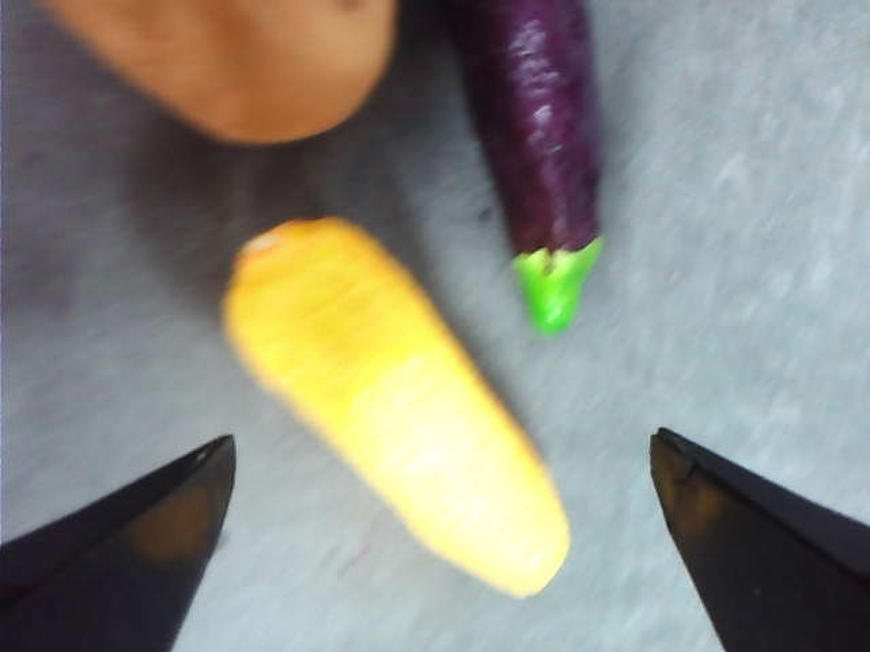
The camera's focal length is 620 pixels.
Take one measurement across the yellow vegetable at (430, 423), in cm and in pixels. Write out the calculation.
Actual size ≈ 12.8 cm
Endpoints: (250, 243), (563, 556)
Size in the image = √((563 - 250)² + (556 - 243)²) = 443 px
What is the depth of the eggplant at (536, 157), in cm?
17.4
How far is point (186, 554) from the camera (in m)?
0.109
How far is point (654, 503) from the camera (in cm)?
23.7
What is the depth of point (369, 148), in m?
0.180
